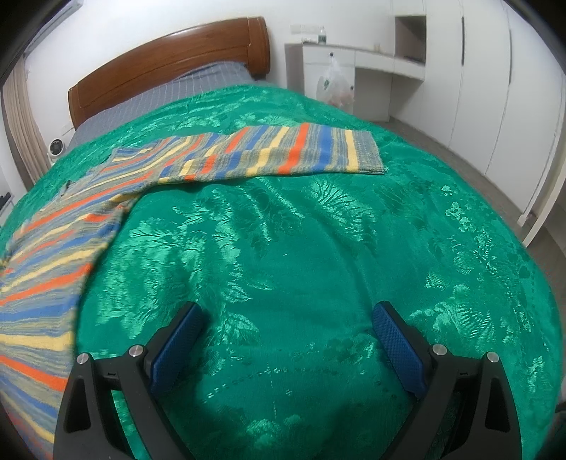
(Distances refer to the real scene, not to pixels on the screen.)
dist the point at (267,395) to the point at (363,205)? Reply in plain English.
Somewhere around 13.3 centimeters.
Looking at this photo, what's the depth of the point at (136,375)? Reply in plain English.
I'd estimate 4.8 centimeters.
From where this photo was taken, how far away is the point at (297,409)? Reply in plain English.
Around 7.3 centimeters.
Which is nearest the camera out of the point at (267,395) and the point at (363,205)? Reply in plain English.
Closer: the point at (267,395)
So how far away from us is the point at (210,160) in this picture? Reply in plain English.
19.9 centimeters, roughly.
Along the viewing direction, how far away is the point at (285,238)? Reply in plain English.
It's about 13.7 centimeters away.
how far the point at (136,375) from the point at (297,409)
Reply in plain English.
approx 6.6 centimeters
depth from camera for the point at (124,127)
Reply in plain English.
60.3 centimeters, roughly.
